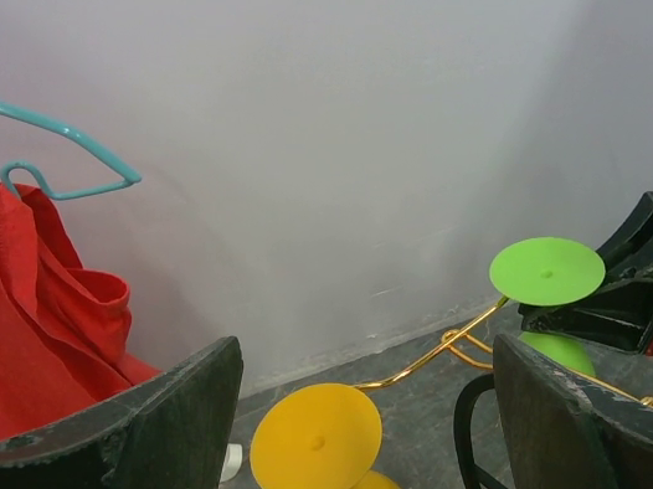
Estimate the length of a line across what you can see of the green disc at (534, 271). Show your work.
Physical size ≈ 7.4 cm
Edge pixels: (489, 271), (605, 271)
Apparent size = 605 - 489 = 116 px
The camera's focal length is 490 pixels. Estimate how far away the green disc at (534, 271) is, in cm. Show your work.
Depth = focal length · physical size / apparent size = 490 · 7.4 / 116 = 31.3 cm
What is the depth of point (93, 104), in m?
0.41
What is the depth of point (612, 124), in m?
0.60
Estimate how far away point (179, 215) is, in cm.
48.3
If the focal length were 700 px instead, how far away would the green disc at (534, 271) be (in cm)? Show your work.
Depth = focal length · physical size / apparent size = 700 · 7.4 / 116 = 44.7 cm
